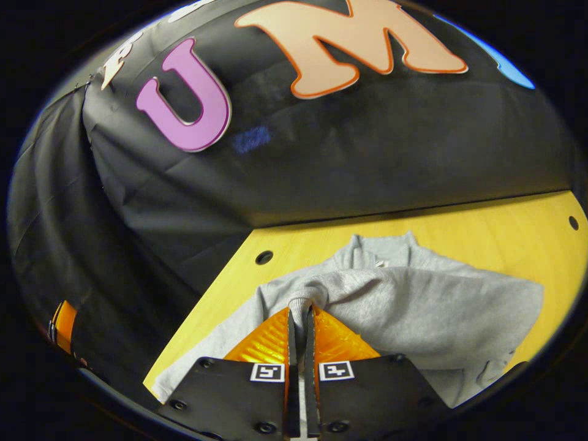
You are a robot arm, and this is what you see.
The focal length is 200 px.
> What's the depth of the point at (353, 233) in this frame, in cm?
I'd say 41.5 centimetres.
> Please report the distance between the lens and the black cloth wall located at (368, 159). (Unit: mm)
Its depth is about 343 millimetres.
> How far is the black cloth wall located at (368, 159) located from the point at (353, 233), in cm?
Best guess: 18.2 centimetres.
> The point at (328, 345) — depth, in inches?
I'd say 3.2 inches.
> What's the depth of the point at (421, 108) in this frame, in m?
That's 0.231 metres.
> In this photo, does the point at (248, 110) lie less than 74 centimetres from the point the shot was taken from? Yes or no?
Yes.
